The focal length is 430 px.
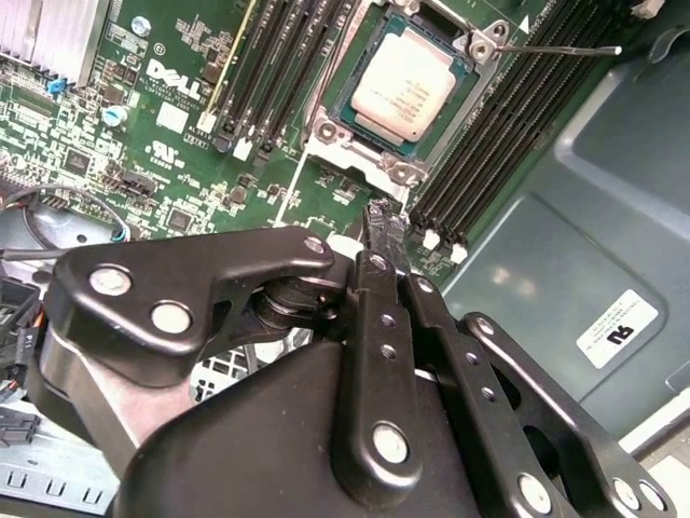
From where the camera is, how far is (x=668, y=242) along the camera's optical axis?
15.6cm

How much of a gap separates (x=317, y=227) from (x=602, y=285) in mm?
147

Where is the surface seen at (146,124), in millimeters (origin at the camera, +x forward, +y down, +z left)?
(214, -66, 100)

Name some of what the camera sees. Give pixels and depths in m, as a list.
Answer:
- thin steel lever (561, 49): 0.165 m
- board (162, 140): 0.219 m

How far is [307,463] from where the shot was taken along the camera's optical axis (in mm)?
62

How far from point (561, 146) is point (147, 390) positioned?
23.7cm

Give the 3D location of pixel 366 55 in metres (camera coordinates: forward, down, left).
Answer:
(0.203, -0.096, -0.011)

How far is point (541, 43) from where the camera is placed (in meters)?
0.21

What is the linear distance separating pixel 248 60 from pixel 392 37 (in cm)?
6.9

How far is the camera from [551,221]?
215 mm

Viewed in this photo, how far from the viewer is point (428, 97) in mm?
211

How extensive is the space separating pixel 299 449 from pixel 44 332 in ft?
0.16

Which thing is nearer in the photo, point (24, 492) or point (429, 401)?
point (429, 401)

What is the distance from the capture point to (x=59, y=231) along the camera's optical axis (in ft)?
0.82

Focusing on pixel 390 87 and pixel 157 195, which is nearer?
pixel 390 87

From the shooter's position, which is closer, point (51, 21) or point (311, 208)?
point (51, 21)

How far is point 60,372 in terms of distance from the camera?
71mm

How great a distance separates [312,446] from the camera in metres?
0.07
